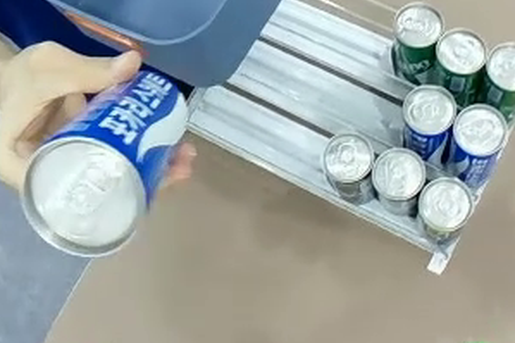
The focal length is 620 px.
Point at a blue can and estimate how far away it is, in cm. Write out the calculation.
Pixel: (481, 128)
Edges: (454, 135), (498, 154)
Size in the image = sqrt((498 - 454)^2 + (154 - 135)^2) = 48 px
Physical size: about 4.7 cm
Distance from the camera = focal length * physical size / size in the image = 620 * 4.7 / 48 = 60.7 cm
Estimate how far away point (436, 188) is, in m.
0.58
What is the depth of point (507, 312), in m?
0.66
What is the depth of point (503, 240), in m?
0.68
